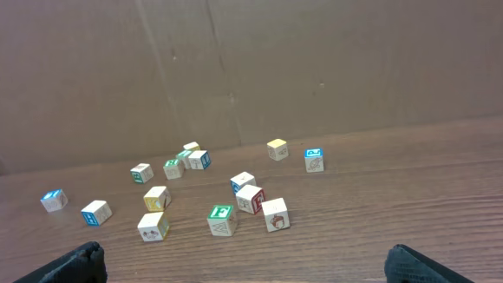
To grasp the cream cube at column 275, row 211, the gripper must open about 3 cm.
Side to side, the width of the green-faced cube at column 223, row 218 is about 4 cm.
When the blue-faced cube at column 53, row 200 and the cream cube at column 275, row 211 are compared by camera distance, the farther is the blue-faced cube.
